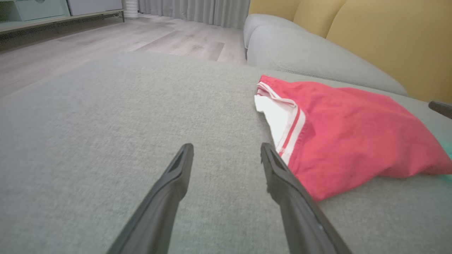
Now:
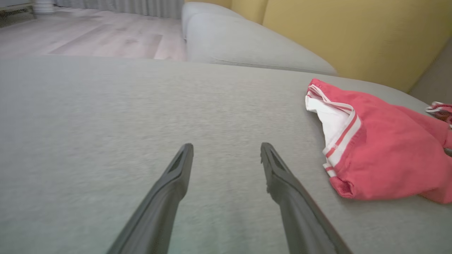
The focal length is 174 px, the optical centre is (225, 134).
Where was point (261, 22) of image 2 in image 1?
[325, 36]
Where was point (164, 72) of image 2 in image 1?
[249, 74]
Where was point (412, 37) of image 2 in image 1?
out of view
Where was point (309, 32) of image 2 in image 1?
[379, 50]
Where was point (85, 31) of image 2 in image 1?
[161, 35]
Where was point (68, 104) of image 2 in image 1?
[189, 88]
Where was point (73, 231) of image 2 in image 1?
[212, 166]
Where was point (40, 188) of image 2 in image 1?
[186, 138]
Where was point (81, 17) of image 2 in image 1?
[158, 23]
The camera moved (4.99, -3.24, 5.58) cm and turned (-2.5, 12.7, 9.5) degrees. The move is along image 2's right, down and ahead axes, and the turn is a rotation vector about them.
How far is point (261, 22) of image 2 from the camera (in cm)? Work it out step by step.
In image 1: (325, 36)
Lens distortion: small
Corrected for the turn = (325, 36) rotated by (2.5, -12.7, -9.5) degrees = (264, 23)
Parallax in x = 264 - 261 = 3 px, too small to triangulate
Depth by eye: about 147.2 cm
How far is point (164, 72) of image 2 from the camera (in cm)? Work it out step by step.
In image 1: (249, 74)
Lens distortion: small
Corrected for the turn = (249, 74) rotated by (2.5, -12.7, -9.5) degrees = (199, 65)
Parallax in x = 199 - 164 = 35 px
Pixels from centre = 199 - 225 = -26 px
Depth = (focal length * move right - pixels from centre * move ahead) / parallax = (174 * 4.99 - (-26) * 5.58) / 35 = (868.26 - (-145.08)) / 35 = 1013.34 / 35 = 29.0 cm
